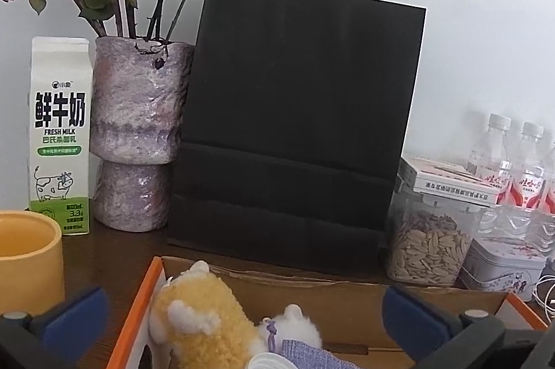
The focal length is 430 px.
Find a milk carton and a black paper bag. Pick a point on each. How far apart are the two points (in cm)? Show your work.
Milk carton: at (60, 64), depth ~ 44.2 cm
Black paper bag: at (298, 103), depth ~ 47.6 cm
Offset across the image ~ 27.0 cm
Depth offset = 47.6 - 44.2 = 3.4 cm
Distance = sqrt(offset across the image**2 + depth offset**2) = sqrt(27.0**2 + 3.4**2) = 27.2 cm
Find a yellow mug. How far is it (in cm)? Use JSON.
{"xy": [28, 282], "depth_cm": 29.5}
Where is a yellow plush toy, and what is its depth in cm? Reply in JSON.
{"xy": [198, 316], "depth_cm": 25.5}
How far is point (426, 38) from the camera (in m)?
0.54
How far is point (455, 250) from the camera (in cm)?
48.7
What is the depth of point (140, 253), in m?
0.49
